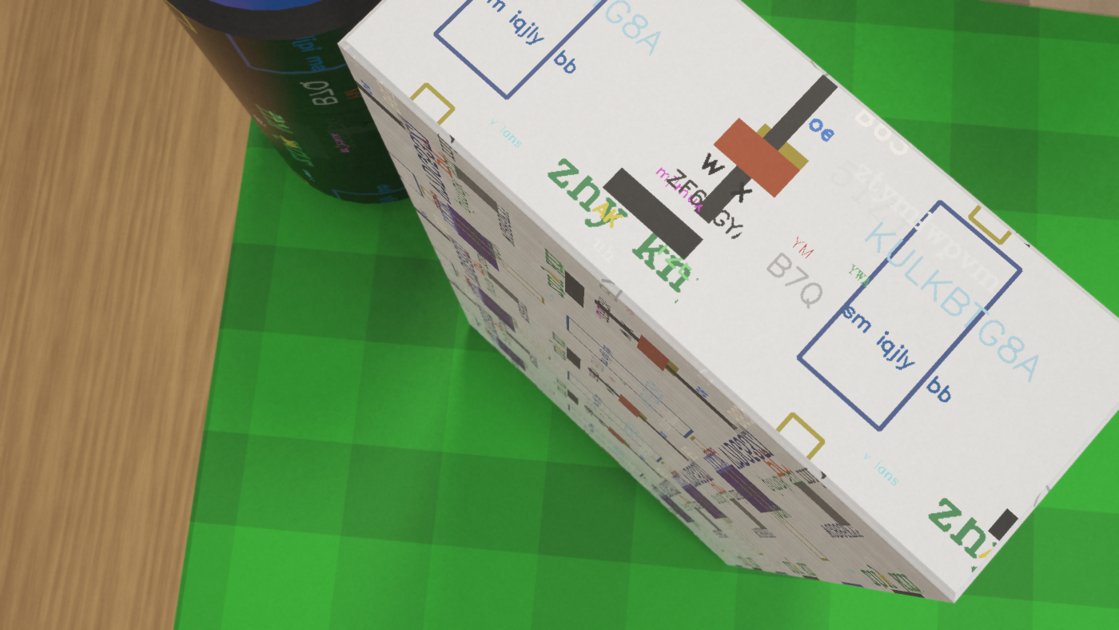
Q: Of the spot at (372, 457) and the spot at (894, 512), which sits deeper in the scene?
A: The spot at (372, 457)
Q: quick check: the box seen at (741, 281) or the spot at (575, 414) closer to cam?
A: The box seen at (741, 281)
Q: Find the depth of the spot at (993, 163).
A: 31.3 cm
Q: Between the spot at (314, 159) and the spot at (35, 320), which is nearer the lens?
A: The spot at (314, 159)
